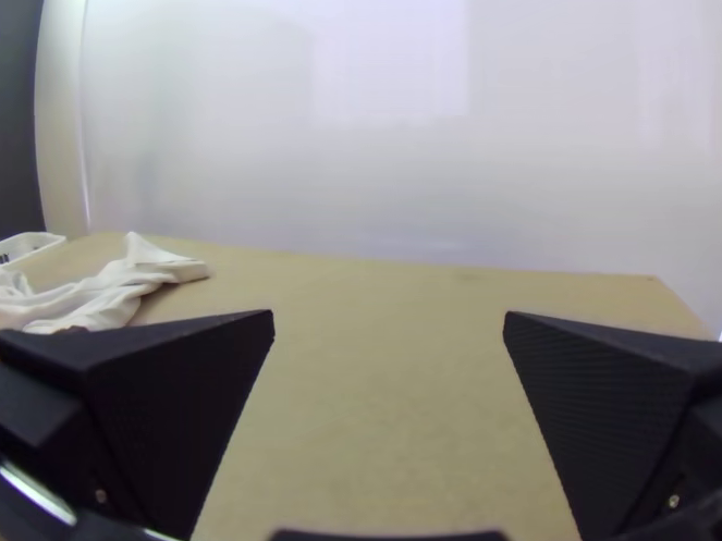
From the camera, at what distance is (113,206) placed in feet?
3.271

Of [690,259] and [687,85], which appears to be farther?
[690,259]

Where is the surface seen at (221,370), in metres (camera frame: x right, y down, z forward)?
(-0.033, 0.024, 0.081)

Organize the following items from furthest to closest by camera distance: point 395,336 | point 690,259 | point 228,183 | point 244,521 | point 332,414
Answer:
point 228,183 > point 690,259 > point 395,336 > point 332,414 > point 244,521

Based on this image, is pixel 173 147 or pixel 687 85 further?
pixel 173 147

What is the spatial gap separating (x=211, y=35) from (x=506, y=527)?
3.135 ft

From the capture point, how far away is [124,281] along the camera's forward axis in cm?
45.7

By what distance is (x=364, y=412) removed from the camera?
27.8 cm

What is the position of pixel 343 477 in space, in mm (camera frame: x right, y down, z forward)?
(-14, 135, 217)

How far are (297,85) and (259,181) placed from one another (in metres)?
0.219

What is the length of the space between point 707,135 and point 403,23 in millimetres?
611

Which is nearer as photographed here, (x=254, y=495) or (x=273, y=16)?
(x=254, y=495)

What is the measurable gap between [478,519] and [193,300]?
0.420 metres

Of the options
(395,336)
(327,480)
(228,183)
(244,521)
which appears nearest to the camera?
(244,521)

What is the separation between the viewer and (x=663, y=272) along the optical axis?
542 millimetres

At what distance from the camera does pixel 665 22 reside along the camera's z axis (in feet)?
1.237

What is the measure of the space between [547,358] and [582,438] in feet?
0.073

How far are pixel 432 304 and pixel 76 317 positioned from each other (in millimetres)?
440

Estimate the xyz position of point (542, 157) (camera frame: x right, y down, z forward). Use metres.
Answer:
(0.308, -0.187, 0.560)

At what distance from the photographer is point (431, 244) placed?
68.2 cm

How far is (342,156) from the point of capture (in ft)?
2.245

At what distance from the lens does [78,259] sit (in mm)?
609

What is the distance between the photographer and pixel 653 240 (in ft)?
1.744
